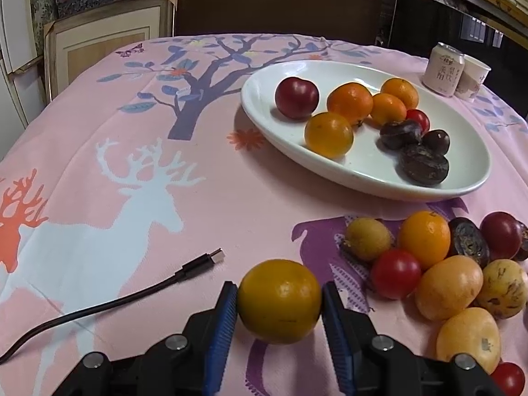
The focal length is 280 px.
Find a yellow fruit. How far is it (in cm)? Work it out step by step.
Position in the image: (278, 298)
Endpoints: (237, 301), (320, 301)
Apparent span = 320 - 237 = 83 px
True span ~ 3.4 cm
Distance from the camera = focal length * true span / apparent span = 280 * 3.4 / 83 = 11.5 cm
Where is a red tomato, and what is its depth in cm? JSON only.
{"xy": [395, 271], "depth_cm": 14.1}
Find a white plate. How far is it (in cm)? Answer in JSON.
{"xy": [466, 162], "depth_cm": 22.9}
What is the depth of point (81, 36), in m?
0.772
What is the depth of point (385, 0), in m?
0.829
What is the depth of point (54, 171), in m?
0.187
